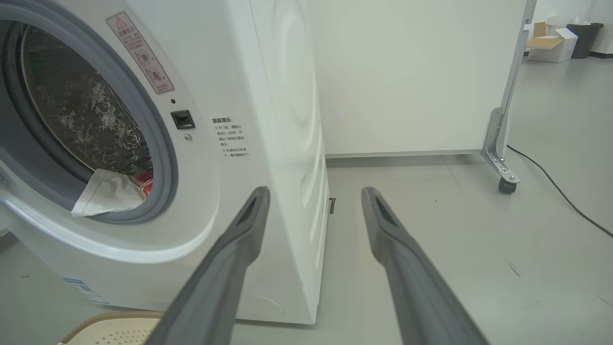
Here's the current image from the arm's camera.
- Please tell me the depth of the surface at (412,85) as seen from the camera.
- 81.1 cm
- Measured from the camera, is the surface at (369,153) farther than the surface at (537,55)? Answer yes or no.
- no
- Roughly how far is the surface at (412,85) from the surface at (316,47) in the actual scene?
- 35.9 cm
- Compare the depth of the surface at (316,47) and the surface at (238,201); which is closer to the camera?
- the surface at (238,201)
